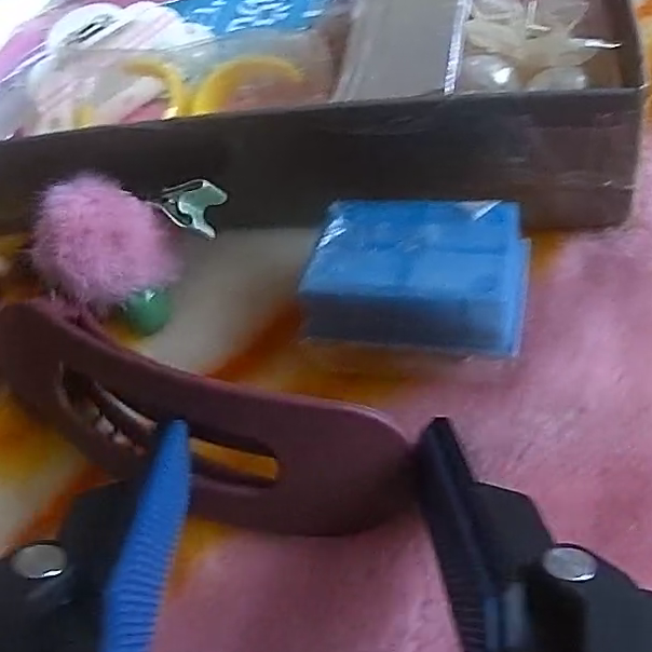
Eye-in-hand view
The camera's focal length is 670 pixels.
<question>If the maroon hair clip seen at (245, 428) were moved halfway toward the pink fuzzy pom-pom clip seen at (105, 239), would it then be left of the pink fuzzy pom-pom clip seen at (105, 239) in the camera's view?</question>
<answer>no</answer>
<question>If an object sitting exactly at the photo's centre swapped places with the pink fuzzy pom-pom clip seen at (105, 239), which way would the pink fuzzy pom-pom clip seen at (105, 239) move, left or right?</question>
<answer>right</answer>
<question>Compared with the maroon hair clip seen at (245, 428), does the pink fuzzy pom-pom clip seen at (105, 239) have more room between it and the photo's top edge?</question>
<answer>no</answer>
